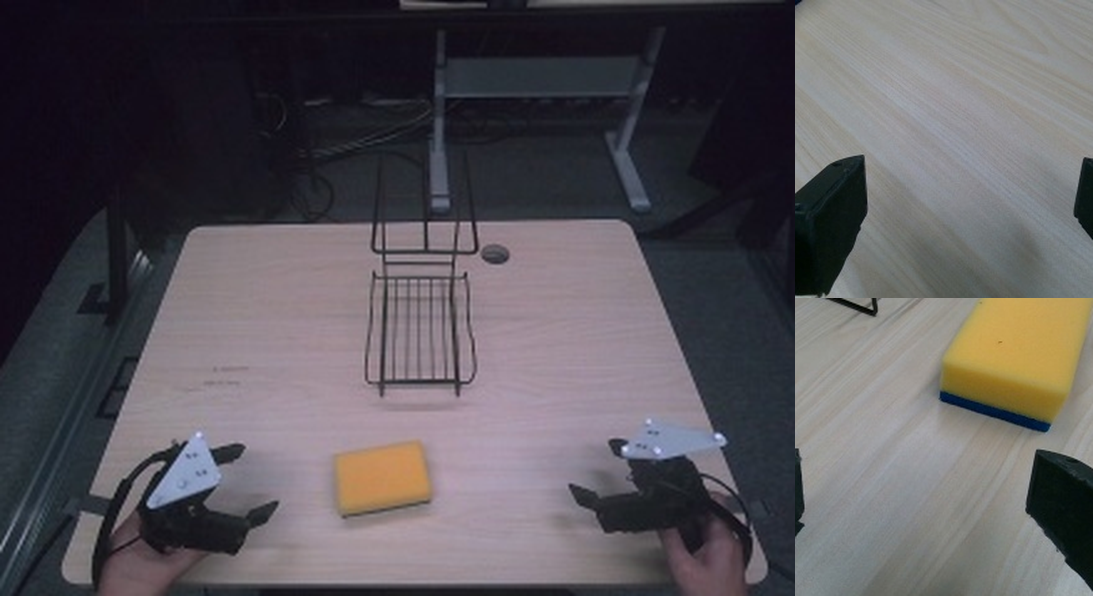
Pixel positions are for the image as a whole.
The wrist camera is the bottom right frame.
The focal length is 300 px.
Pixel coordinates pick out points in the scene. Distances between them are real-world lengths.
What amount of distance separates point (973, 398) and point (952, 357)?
29 mm

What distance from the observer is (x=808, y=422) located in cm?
18.3

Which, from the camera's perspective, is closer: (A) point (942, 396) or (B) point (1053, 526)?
(B) point (1053, 526)

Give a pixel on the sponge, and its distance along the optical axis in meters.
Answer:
[1019,348], 0.177 meters

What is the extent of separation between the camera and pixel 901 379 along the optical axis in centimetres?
20.8

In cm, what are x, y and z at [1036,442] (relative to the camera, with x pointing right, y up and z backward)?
(5.3, 0.3, -18.4)

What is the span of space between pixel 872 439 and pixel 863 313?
0.457 ft

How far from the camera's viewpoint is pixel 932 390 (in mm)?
203

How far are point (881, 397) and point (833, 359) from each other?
58mm

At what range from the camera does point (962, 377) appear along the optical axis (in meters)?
0.174

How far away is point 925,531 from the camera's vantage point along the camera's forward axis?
150 mm

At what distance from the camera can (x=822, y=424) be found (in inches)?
7.18

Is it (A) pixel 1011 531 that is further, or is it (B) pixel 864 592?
(A) pixel 1011 531

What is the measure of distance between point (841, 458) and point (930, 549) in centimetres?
7.4

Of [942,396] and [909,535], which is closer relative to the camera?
[909,535]

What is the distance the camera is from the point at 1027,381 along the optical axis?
0.164 m

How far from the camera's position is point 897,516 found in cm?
15.3

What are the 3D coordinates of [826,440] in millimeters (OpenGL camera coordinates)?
(-74, 4, -176)
